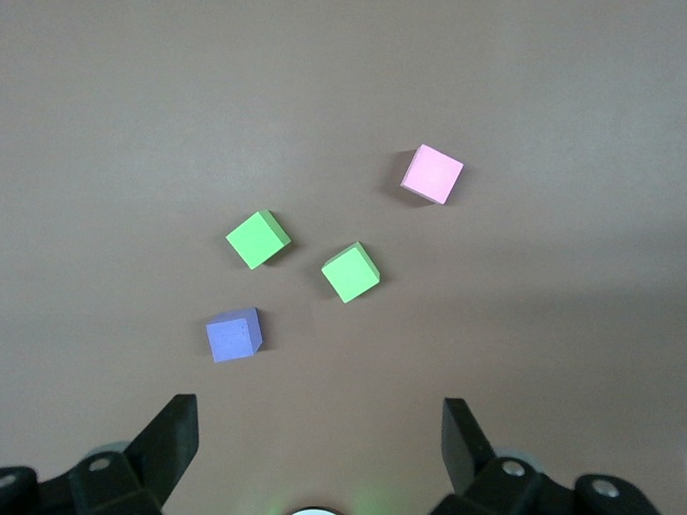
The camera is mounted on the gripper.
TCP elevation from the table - 48.5 centimeters
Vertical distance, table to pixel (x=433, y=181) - 5.9 centimeters
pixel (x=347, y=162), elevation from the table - 0.0 centimeters
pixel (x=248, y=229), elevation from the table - 5.9 centimeters
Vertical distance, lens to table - 63.7 centimeters
